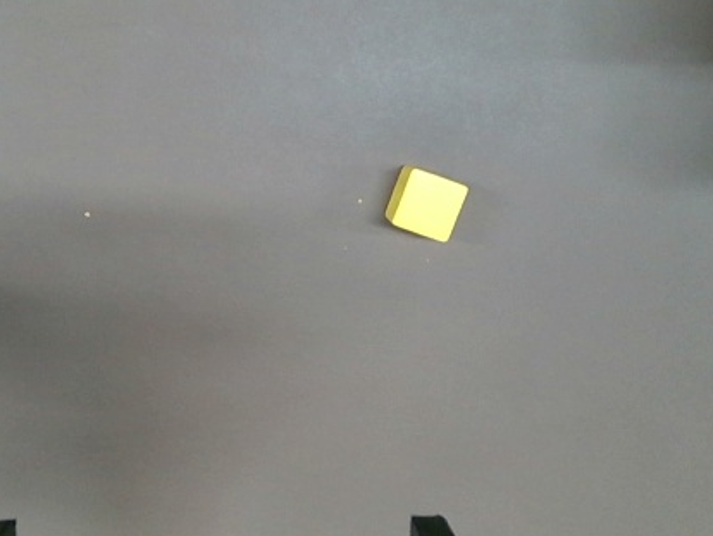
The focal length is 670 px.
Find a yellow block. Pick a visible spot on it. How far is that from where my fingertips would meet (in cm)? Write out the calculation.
Where the fingertips would meet: pixel (215, 529), depth ≈ 16.4 cm
Yellow block: pixel (424, 205), depth ≈ 55.1 cm
Forward = object depth - fingertip depth = 55.1 - 16.4 = 38.7 cm
Right of the fingertips ≈ 14.7 cm
Down from the fingertips ≈ -12.7 cm
Straight-line distance = √(forward² + right² + down²) = √(38.7² + 14.7² + (-12.7)²) = 43.3 cm
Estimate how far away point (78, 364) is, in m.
0.648
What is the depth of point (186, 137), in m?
0.591
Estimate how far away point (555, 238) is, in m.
0.597
